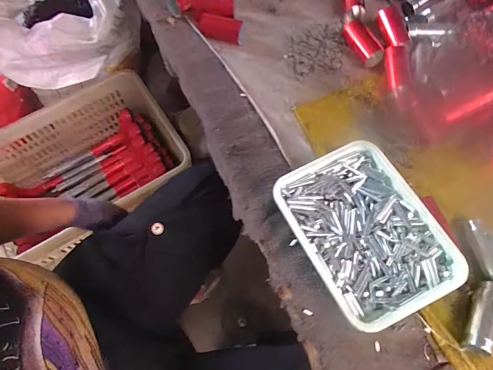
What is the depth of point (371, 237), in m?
0.33
